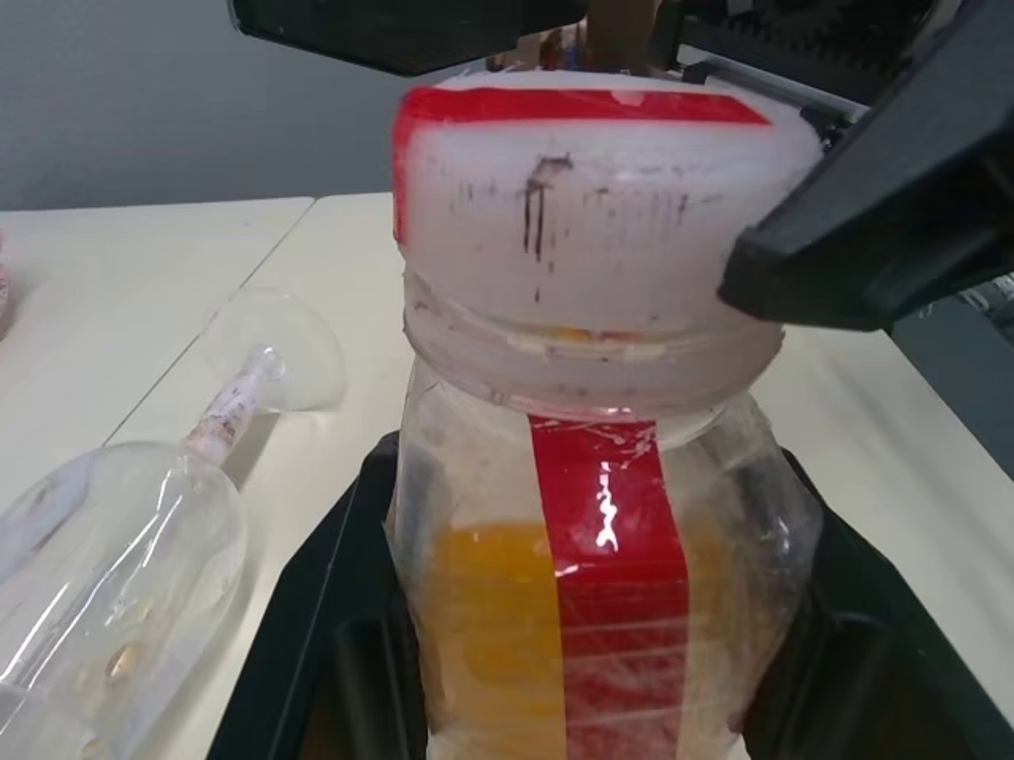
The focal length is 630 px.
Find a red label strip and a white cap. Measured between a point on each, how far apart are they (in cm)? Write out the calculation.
Red label strip: pixel (610, 526), depth ≈ 5.6 cm
White cap: pixel (575, 206), depth ≈ 5.2 cm
Gap across the image ≈ 2.8 cm
Depth gap = 5.6 − 5.2 = 0.4 cm
Total distance = √(gap across the image² + depth gap²) = √(2.8² + 0.4²) = 2.8 cm
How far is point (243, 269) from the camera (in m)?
0.48
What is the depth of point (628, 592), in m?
0.06
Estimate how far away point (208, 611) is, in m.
0.21
